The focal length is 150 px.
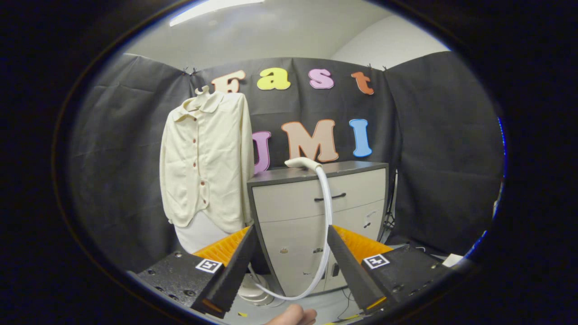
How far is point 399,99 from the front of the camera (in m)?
0.887

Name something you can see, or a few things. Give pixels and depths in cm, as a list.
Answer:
- cabinet [343,198]: 49.9 cm
- shirt [207,158]: 47.3 cm

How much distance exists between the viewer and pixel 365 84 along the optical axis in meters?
0.920

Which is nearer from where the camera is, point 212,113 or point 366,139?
point 212,113

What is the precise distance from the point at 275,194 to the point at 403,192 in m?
1.242

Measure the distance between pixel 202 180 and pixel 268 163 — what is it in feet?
1.649

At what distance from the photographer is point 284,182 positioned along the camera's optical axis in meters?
0.465

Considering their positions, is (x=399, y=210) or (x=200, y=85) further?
(x=399, y=210)

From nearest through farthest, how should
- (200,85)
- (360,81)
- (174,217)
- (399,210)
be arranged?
(174,217) → (200,85) → (360,81) → (399,210)

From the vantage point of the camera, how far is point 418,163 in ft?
2.834

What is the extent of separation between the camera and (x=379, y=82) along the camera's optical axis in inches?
36.63

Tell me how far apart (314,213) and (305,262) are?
11.34 inches

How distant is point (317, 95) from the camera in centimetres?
90.3

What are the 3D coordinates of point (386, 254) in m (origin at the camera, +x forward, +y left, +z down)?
(0.066, -0.063, 0.066)

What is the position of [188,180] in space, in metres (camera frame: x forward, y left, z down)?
(0.459, 0.396, 0.054)

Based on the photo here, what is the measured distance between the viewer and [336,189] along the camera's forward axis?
49.1 centimetres

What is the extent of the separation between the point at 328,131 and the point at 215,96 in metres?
0.715

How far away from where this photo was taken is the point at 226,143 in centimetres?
48.1
